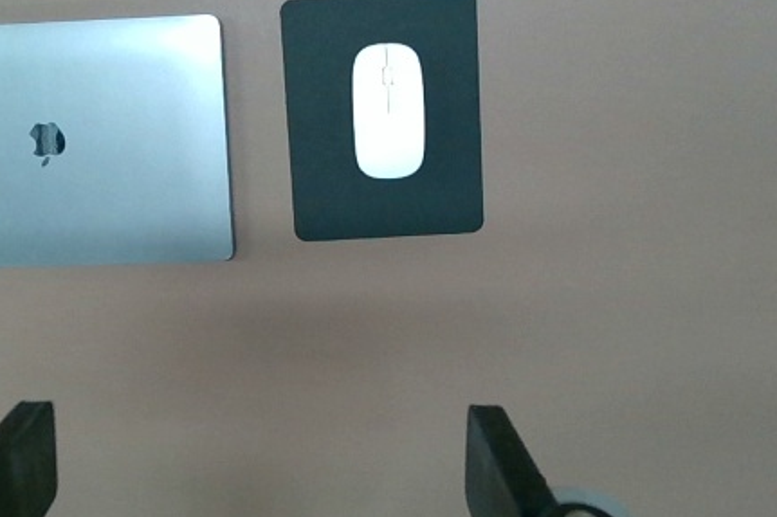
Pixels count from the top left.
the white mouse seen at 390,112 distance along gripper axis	434 millimeters
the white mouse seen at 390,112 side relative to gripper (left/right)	Right
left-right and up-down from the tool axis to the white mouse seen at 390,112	80 millimeters right, then 62 millimeters up
